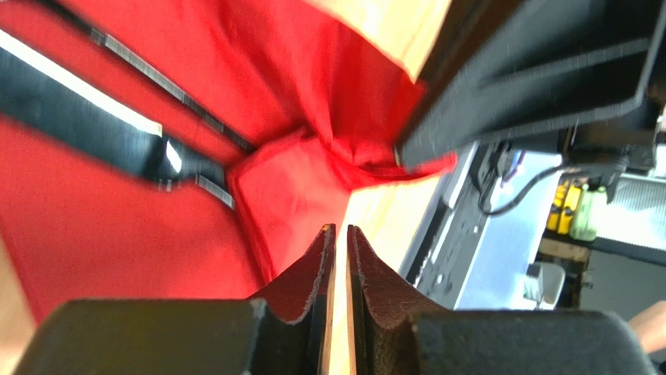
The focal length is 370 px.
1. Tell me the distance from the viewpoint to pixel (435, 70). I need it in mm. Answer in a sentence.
It's roughly 121 mm from the lens.
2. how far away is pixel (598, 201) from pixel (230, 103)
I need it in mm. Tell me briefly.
About 4438 mm, straight-line.
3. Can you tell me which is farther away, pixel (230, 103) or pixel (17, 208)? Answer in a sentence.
Pixel (230, 103) is farther.
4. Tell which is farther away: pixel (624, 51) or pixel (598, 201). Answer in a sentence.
Pixel (598, 201) is farther.
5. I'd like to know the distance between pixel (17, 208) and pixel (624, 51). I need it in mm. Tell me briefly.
roughly 177 mm
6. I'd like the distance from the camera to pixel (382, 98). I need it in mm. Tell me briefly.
141 mm from the camera.
